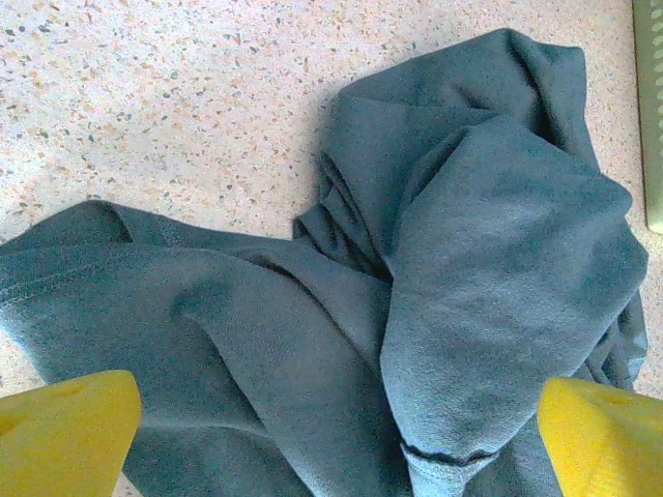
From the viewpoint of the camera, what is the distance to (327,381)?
0.179m

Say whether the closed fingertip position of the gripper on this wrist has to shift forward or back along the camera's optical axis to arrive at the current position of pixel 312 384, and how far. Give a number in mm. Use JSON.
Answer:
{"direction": "forward", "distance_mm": 82}

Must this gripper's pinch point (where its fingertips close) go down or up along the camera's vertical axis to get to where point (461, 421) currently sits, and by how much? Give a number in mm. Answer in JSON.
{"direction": "down", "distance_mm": 33}

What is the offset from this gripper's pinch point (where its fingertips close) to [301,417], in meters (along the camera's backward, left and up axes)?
(-0.077, 0.014, -0.038)

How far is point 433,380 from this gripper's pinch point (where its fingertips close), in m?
0.082

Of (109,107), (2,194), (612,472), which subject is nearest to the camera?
(612,472)

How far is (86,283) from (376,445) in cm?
14.0

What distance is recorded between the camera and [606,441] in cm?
7.1

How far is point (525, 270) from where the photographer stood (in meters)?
0.164

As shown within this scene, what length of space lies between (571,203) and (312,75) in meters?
0.153

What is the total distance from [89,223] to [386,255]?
0.431 feet

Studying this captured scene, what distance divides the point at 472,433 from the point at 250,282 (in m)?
0.107

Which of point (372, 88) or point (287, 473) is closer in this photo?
point (287, 473)

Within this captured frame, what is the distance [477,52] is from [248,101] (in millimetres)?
134

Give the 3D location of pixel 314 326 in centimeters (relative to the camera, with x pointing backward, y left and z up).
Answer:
(-18.2, 0.8, -3.5)

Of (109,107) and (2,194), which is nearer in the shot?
(2,194)

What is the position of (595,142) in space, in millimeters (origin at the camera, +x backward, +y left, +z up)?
(-370, -244, 98)

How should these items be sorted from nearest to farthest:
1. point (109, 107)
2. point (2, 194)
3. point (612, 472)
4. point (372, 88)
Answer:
point (612, 472) < point (2, 194) < point (109, 107) < point (372, 88)

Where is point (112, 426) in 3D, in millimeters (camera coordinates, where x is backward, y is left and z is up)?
(-85, 46, -38)

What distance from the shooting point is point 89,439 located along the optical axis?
0.078 meters

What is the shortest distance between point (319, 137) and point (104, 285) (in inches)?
5.37

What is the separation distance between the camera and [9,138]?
16.3 cm

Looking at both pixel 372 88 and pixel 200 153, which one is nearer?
pixel 200 153

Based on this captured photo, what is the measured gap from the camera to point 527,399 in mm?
151

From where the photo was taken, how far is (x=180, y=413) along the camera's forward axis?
15.9 centimetres

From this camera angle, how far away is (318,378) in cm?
17.7

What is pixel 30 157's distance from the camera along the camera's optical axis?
165mm
